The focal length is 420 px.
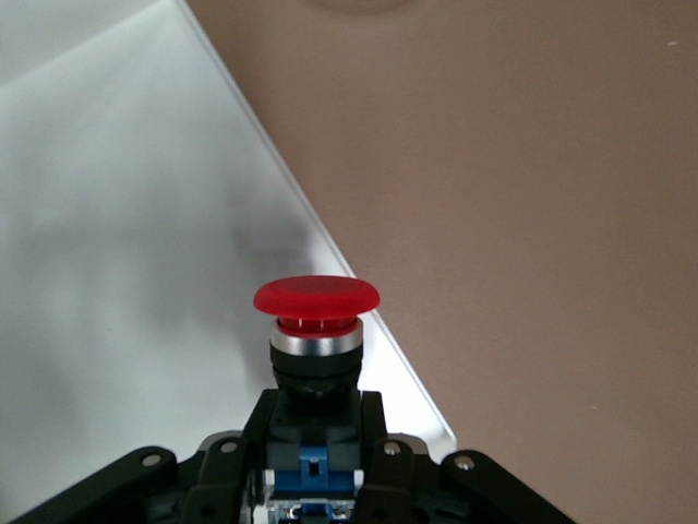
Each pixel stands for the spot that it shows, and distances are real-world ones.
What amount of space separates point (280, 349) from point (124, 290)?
19.8 cm

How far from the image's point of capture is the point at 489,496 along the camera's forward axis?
0.097 m

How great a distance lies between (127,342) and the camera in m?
0.288

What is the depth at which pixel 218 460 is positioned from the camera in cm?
11.2

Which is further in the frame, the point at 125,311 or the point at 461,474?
the point at 125,311

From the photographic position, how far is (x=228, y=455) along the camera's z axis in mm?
114

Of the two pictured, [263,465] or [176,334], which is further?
[176,334]

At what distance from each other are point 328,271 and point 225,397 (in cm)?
12.0

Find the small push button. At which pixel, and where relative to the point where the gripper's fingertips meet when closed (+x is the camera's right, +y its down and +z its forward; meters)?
(316, 328), offset (0.000, -0.039, -0.030)

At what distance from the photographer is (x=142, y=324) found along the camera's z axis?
0.289 metres

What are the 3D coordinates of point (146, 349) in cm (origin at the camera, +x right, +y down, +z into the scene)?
(-14.3, 6.0, 29.3)

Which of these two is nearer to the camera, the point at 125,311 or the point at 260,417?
the point at 260,417

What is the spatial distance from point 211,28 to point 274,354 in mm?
292

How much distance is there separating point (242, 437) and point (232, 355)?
0.189 metres

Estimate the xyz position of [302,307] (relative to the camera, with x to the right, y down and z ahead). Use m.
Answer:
(-0.015, 0.014, 0.132)

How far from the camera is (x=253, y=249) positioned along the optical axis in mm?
297

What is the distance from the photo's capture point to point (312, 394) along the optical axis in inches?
5.18

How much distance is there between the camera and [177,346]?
297 millimetres
